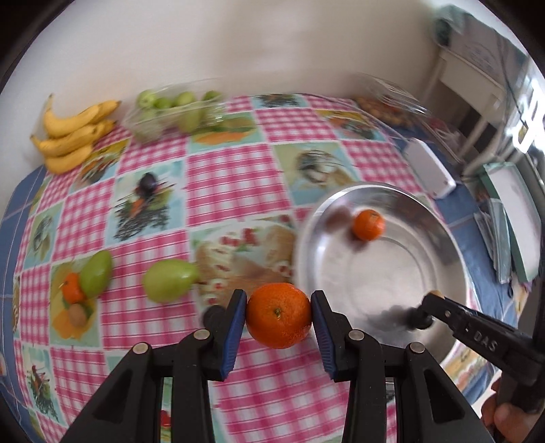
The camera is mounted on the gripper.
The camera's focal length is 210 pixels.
Question: Can you tell if the orange tangerine located at [278, 315] is more than 65 millimeters away from the camera?
Answer: Yes.

Question: Can you tell if the steel bowl located at [392, 273] is more than 92 millimeters away from the camera?
Answer: Yes.

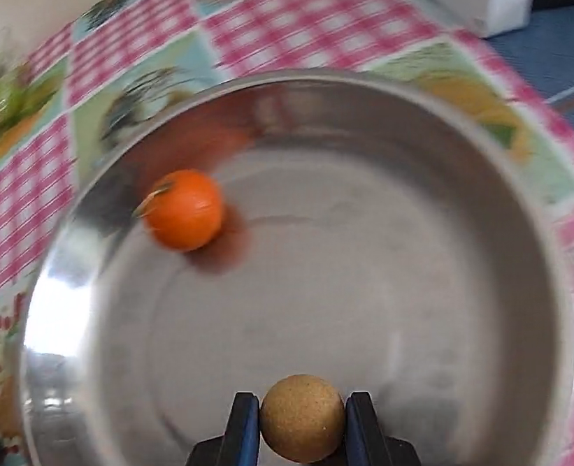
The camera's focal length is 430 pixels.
Question: Can you tell if the steel bowl located at [300, 305] is more than 100 millimeters away from the camera?
Answer: Yes.

Question: Can you tell if the spot at [428, 202] is more than 100 millimeters away from the camera?
Answer: Yes.

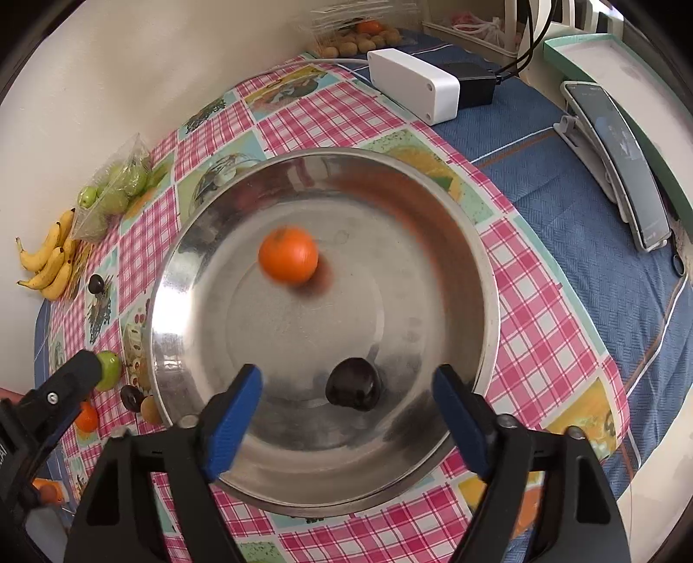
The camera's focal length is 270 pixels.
Question: Can you tell if the white box located at [412, 87] is more than 330 millimeters away from the camera?
Answer: No.

Question: Can you tell if the dark plum located at [353, 389] is more than 90 millimeters away from the camera?
Answer: Yes.

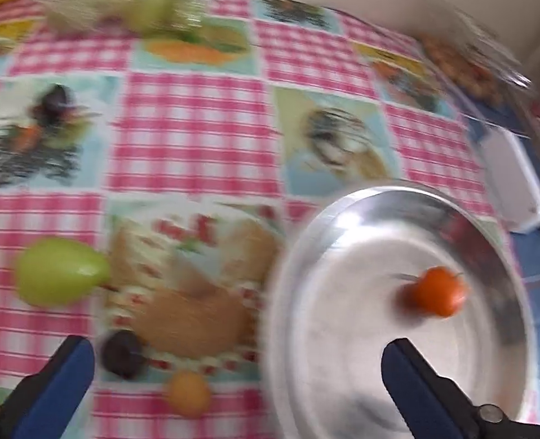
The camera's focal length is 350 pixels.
Question: Can you tell if the small tan fruit located at [189, 394] is more than 300 millimeters away from the camera?
Answer: No.

Question: Can you tell if the spot at [265, 145] is more than 200 millimeters away from the camera?
Answer: Yes.

